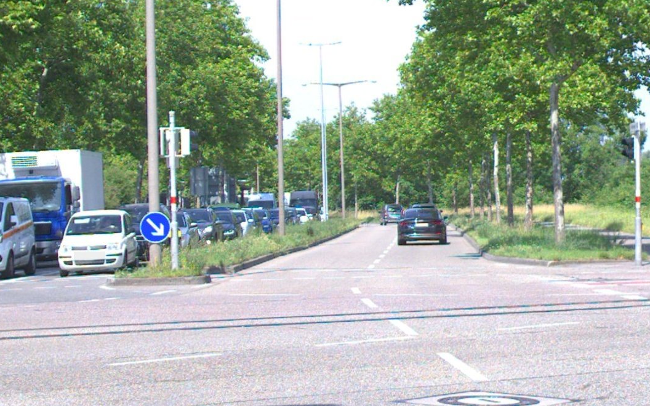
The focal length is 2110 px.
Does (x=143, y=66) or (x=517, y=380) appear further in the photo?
(x=143, y=66)

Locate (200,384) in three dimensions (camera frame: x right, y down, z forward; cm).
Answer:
(-96, 140, 1646)

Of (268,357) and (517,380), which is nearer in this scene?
(517,380)

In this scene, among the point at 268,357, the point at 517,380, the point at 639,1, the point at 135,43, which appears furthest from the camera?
the point at 135,43

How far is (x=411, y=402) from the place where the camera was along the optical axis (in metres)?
15.0

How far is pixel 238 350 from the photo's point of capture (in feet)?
66.3

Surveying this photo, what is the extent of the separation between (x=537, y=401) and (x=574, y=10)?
3926 cm

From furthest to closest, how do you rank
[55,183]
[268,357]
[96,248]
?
[55,183], [96,248], [268,357]

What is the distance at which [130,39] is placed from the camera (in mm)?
74950

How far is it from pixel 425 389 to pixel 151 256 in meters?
35.3

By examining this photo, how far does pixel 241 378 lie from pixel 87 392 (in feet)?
5.31

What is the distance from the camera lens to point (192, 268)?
41.3 meters

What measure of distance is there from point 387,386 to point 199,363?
2762mm

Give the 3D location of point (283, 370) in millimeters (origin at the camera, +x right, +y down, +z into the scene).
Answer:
(-347, 1395, 17757)

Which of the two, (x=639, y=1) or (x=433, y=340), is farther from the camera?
(x=639, y=1)

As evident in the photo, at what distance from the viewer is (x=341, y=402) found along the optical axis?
14.8 metres

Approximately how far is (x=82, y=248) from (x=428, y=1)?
13794 millimetres

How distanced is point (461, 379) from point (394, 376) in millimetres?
670

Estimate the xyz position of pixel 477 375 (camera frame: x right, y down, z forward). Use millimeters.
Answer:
(1230, 1390, 17023)

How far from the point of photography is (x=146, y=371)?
58.7ft

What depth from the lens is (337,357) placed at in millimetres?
19281

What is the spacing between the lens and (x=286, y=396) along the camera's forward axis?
50.3 feet

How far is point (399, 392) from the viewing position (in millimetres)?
15559
